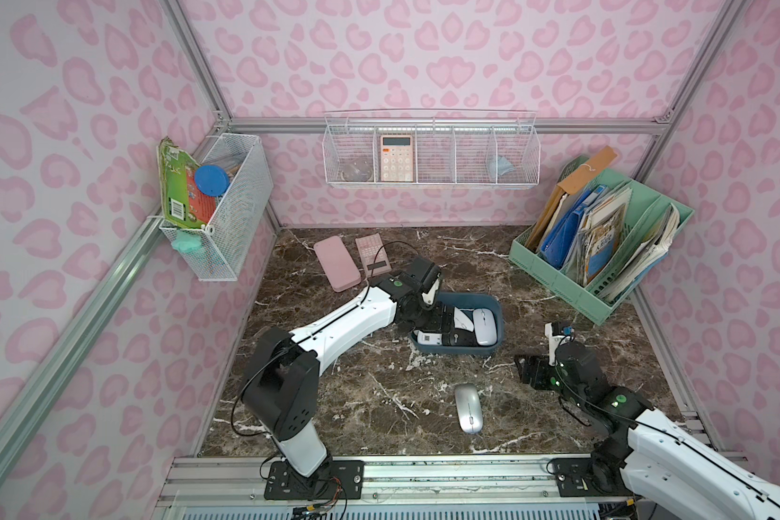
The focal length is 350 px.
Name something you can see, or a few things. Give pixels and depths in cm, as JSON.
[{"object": "teal storage box", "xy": [465, 300], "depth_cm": 100.4}, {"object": "white boxy computer mouse", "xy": [423, 338], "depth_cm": 90.6}, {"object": "white flat computer mouse", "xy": [460, 321], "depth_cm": 95.7}, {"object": "black computer mouse", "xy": [459, 338], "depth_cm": 90.4}, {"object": "white slim computer mouse", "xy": [485, 330], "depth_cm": 95.2}, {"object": "silver computer mouse", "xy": [467, 401], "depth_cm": 86.6}]
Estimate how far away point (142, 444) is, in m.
0.701
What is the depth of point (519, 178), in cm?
100.5
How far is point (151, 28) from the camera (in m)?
0.724
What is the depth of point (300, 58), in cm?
86.1
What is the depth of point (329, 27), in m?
0.816
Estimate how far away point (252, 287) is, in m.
1.127
